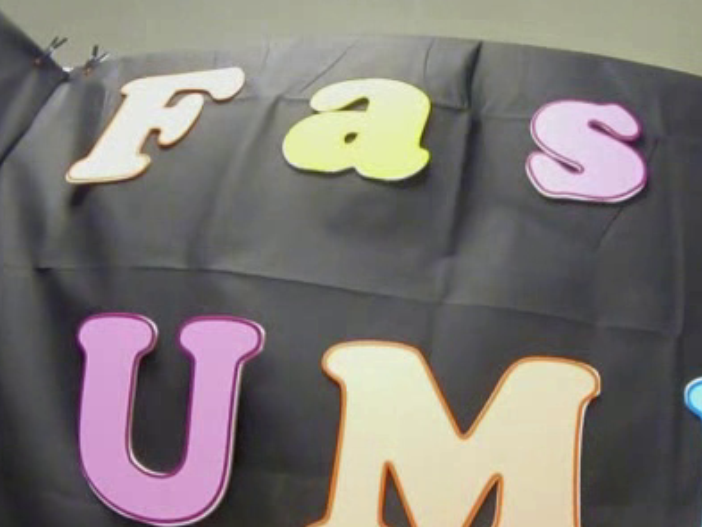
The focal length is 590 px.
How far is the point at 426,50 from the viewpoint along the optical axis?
3.501ft

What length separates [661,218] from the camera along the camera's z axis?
2.673ft

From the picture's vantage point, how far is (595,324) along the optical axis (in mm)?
743

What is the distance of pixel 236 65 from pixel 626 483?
109.7 cm

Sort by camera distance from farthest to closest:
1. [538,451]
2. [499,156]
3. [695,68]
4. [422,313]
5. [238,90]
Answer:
[695,68] → [238,90] → [499,156] → [422,313] → [538,451]

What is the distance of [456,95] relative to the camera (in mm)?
984

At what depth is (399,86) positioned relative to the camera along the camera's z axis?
3.310ft

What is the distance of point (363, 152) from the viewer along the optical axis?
3.039 feet

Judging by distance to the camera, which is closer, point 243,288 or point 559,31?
point 243,288

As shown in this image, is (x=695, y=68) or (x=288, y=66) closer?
(x=288, y=66)

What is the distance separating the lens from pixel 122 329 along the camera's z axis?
78.5 centimetres

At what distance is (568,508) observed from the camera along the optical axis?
613 mm

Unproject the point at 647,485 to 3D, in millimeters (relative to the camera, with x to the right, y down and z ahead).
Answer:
(386, 310, 615)

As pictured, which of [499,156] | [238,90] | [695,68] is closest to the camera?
[499,156]

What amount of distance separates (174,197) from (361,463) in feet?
1.854

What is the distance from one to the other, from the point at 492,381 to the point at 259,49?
2.956ft

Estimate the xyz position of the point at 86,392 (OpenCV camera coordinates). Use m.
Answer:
(-0.389, 0.184, 0.752)

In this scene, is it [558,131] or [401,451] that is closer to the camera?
[401,451]

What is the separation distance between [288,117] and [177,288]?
40.3cm

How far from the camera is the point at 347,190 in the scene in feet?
2.927

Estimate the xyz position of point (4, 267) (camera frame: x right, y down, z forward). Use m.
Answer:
(-0.595, -0.039, 0.863)

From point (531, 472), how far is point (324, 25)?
2445 mm

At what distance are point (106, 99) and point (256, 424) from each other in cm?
85.5
